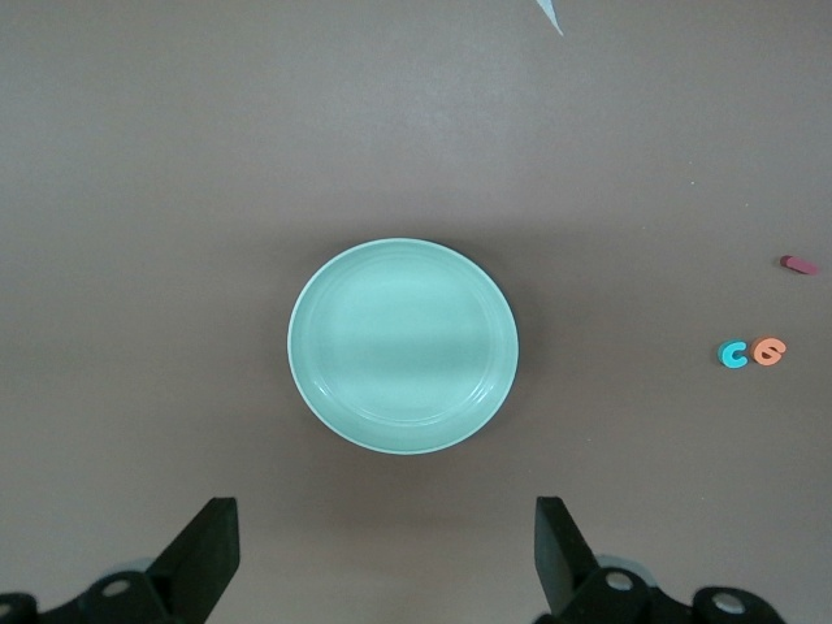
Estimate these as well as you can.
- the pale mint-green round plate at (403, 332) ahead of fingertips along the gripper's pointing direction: 0.29 metres.
